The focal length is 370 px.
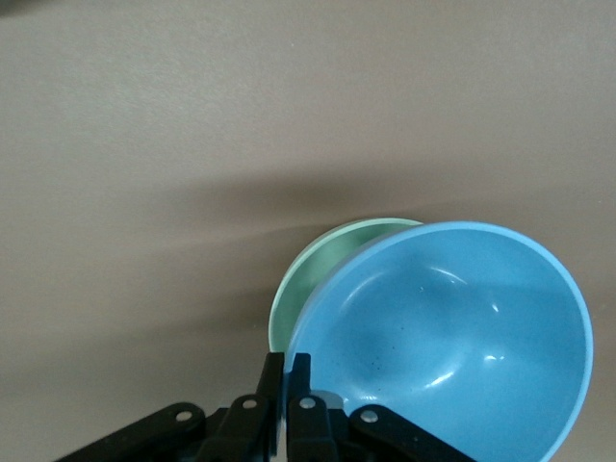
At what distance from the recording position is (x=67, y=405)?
260 millimetres

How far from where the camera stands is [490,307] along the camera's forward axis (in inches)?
7.58

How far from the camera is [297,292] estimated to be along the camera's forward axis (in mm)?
228

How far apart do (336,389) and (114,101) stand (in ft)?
0.672

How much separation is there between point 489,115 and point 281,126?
141 millimetres

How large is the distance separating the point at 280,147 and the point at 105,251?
130mm

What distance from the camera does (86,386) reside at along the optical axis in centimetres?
25.9

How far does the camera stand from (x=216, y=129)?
8.98 inches

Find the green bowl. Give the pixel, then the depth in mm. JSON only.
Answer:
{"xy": [306, 279], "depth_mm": 229}

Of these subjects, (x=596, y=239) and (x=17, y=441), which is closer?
(x=17, y=441)

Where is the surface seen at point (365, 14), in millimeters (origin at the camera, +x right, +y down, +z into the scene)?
(33, -133, 224)

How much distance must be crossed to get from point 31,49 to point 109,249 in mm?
119

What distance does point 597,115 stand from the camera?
0.862 feet

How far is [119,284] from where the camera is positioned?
0.244m

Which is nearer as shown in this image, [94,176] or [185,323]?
[94,176]

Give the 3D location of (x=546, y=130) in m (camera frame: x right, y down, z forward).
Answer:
(0.166, -0.074, 0.260)

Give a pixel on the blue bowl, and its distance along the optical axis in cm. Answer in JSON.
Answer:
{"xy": [452, 337], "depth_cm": 20.4}

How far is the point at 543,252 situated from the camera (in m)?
0.153

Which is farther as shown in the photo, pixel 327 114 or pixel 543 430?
pixel 327 114
